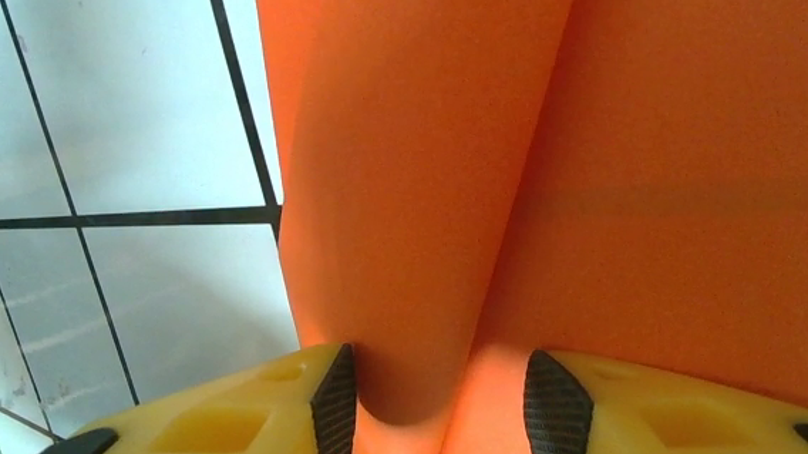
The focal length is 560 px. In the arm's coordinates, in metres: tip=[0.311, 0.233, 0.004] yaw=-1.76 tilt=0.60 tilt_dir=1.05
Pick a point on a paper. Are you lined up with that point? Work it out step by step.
Paper: at (428, 128)
Spot straight below the gripper: (453, 370)
Offset right in the image ≈ 0.003 m
Offset up in the image ≈ 0.043 m
Image right, in the arm's axes = (cos(yaw), sin(yaw)) = (cos(-1.76), sin(-1.76)) = (-0.188, -0.982)
Image up, in the arm's axes = (-sin(yaw), cos(yaw)) = (0.982, -0.188)
Move = offset right × image right + offset up × image up = 0.003 × (-0.188, -0.982) + 0.043 × (0.982, -0.188) = (0.042, -0.011) m
Target = tip + move = (0.311, 0.233) + (0.042, -0.011) = (0.353, 0.222) m
Distance to move = √(0.042² + (-0.011)²) = 0.043 m
Lined up (within 0.02 m)? 0.043 ≥ 0.02, so no
